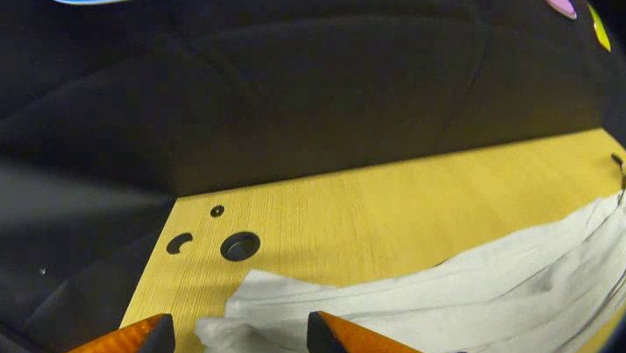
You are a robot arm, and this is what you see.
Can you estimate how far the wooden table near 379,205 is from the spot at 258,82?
Best guess: 9.3 inches.

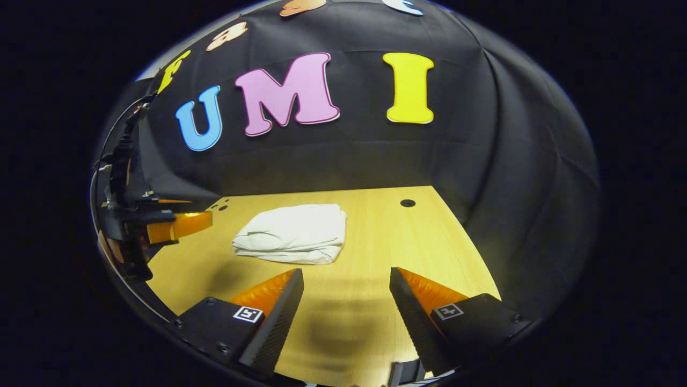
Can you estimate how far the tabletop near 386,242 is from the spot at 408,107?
Best guess: 18.6 inches.

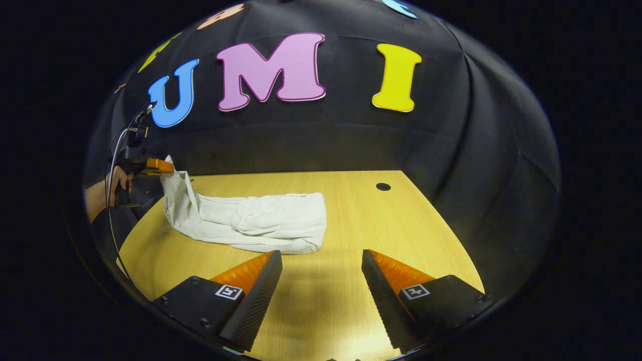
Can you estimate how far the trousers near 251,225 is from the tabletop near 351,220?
Best guess: 10.2 inches.

